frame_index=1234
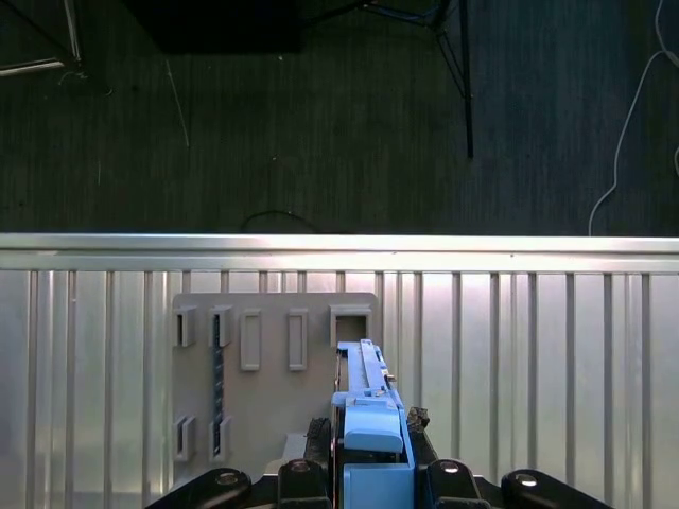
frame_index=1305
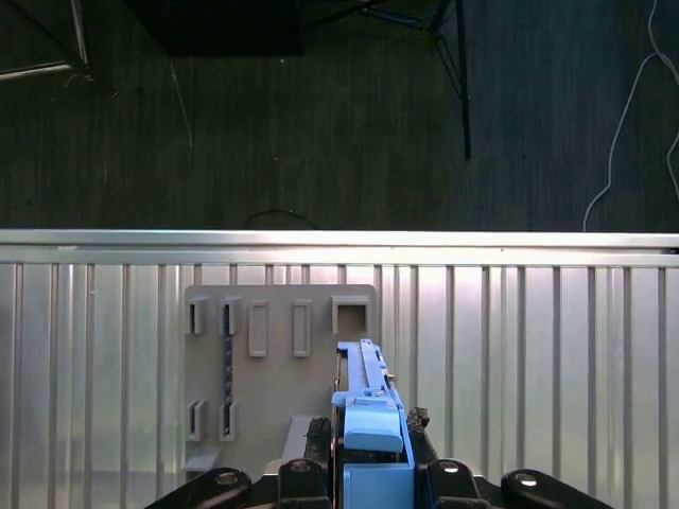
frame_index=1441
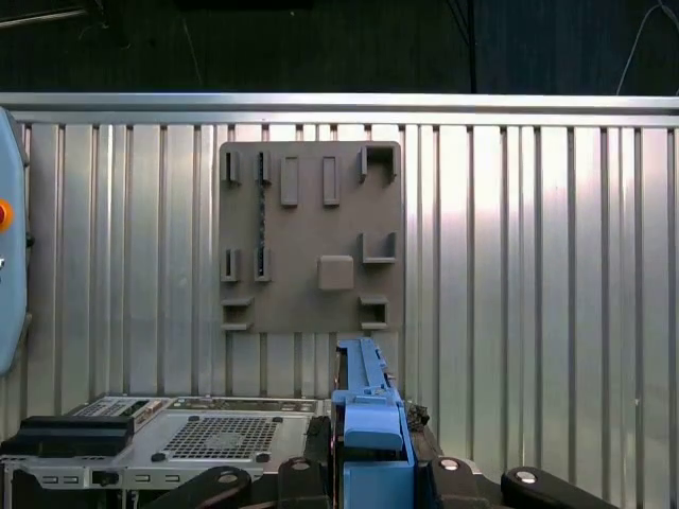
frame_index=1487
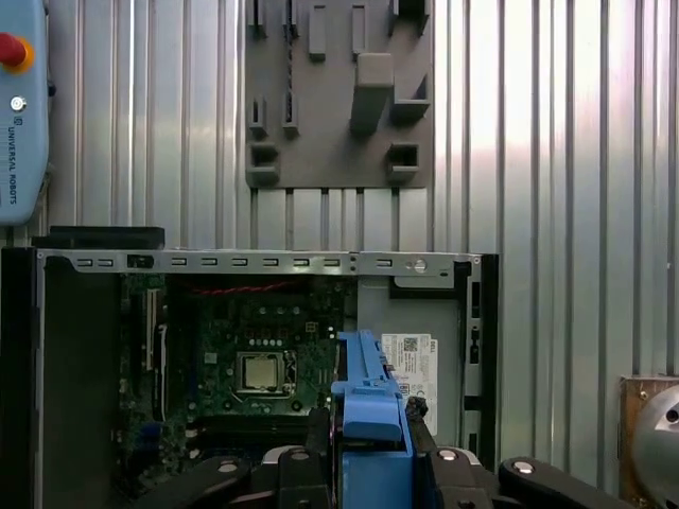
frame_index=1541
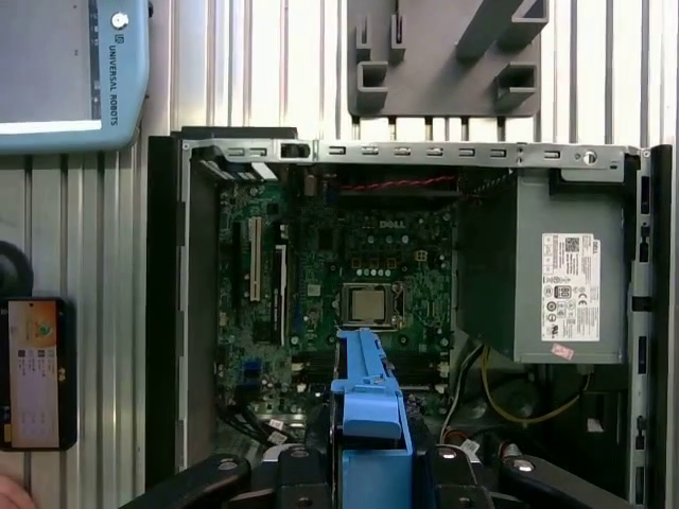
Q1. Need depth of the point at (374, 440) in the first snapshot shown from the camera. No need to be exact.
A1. ~123 mm

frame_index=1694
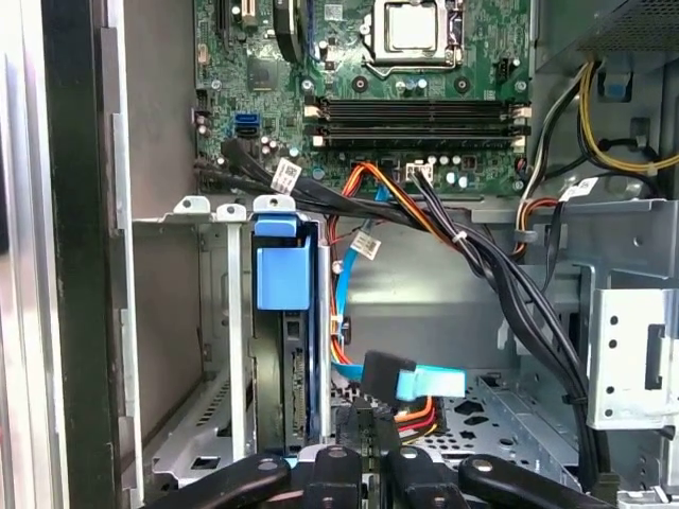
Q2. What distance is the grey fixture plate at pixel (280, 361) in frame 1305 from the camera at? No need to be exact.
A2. ~449 mm

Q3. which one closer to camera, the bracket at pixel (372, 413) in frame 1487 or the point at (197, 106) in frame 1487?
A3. The bracket at pixel (372, 413) in frame 1487

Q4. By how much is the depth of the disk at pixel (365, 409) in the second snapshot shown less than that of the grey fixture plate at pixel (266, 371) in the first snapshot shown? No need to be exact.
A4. 280 mm

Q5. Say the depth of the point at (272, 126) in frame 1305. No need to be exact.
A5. ~1320 mm

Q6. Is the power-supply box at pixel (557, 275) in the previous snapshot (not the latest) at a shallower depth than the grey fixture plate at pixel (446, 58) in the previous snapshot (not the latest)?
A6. Yes

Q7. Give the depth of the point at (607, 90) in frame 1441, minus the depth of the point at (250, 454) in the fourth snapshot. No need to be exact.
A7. 871 mm

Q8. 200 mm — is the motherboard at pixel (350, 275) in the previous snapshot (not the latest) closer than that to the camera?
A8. No

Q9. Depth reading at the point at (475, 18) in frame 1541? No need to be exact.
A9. ~388 mm

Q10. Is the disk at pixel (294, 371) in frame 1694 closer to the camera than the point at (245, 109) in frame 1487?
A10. Yes

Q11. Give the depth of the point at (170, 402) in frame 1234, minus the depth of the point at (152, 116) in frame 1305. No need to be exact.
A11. -893 mm

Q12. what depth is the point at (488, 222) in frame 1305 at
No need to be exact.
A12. ~1311 mm

